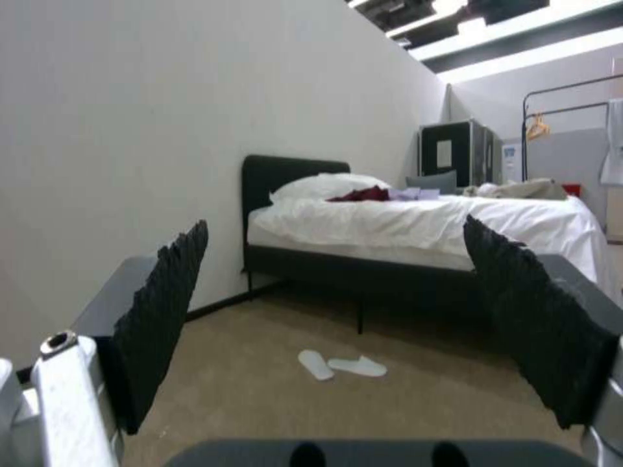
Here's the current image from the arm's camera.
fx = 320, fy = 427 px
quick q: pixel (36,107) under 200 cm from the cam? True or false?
True.
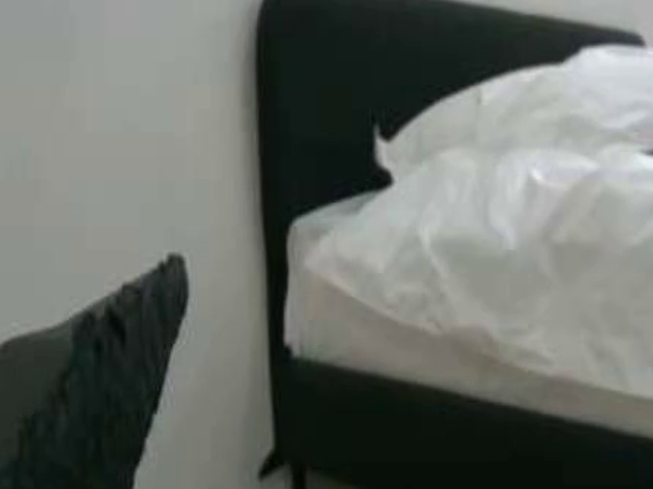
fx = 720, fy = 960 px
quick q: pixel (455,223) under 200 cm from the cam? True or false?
True.
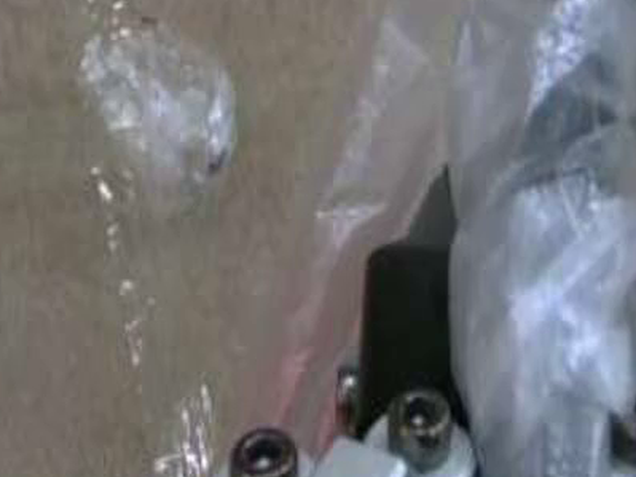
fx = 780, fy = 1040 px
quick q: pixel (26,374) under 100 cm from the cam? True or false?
True.
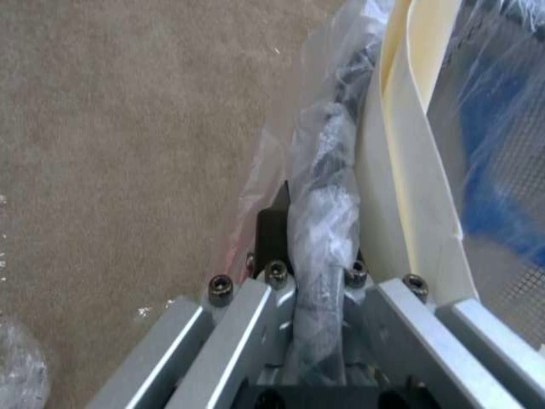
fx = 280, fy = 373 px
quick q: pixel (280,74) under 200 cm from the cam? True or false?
True.
